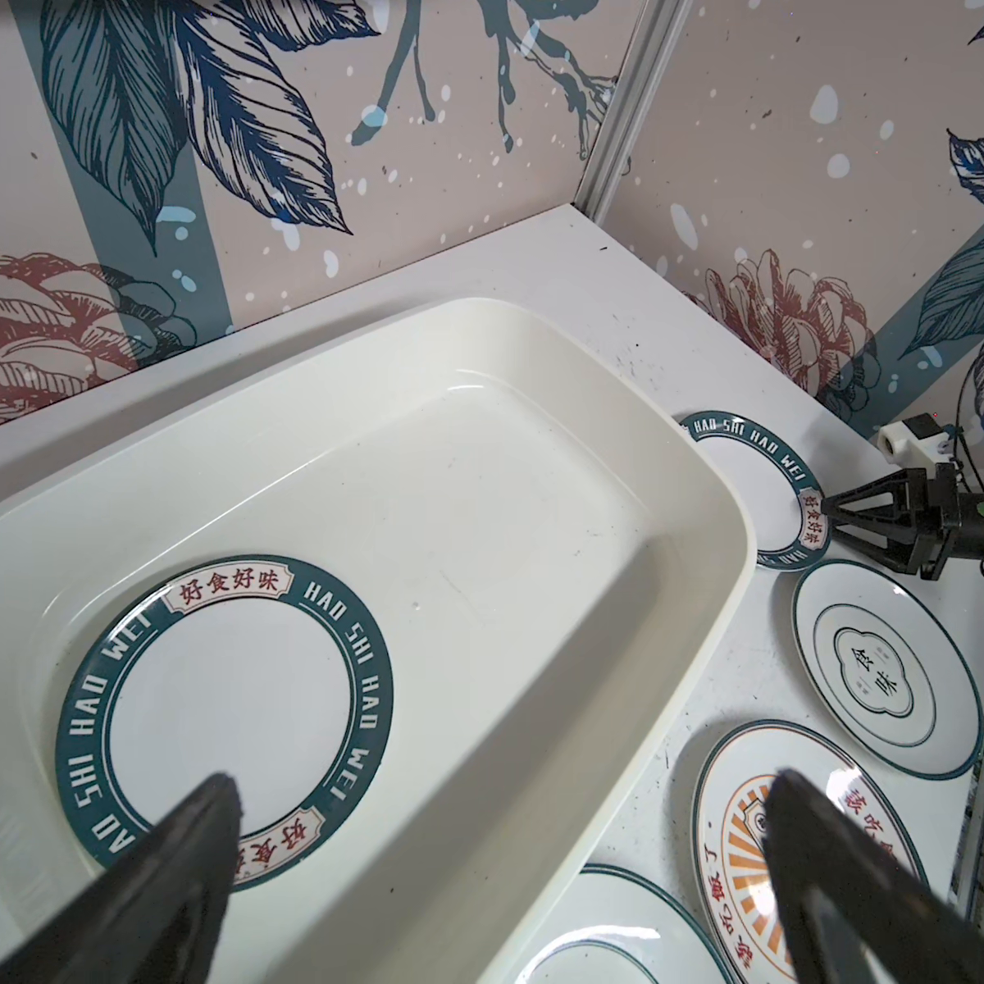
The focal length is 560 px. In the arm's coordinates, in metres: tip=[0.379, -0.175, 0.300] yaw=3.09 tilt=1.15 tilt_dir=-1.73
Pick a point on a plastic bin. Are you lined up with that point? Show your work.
Plastic bin: at (485, 476)
Going straight down, the gripper lands at: (376, 908)
Gap right in the image: about 0.057 m
Gap up in the image: about 0.288 m
Image right, in the arm's axes = (cos(yaw), sin(yaw)) = (cos(3.09), sin(3.09)) = (-0.999, 0.052)
Image up, in the arm's axes = (-sin(yaw), cos(yaw)) = (-0.052, -0.999)
Move = gap right * image right + gap up * image up = 0.057 * (-0.999, 0.052) + 0.288 * (-0.052, -0.999) = (-0.072, -0.285) m
Target = tip + move = (0.379, -0.175) + (-0.072, -0.285) = (0.307, -0.460) m
Distance to move = sqrt((-0.072)^2 + (-0.285)^2) = 0.294 m
Lined up (within 0.02 m)? 0.294 >= 0.02, so no
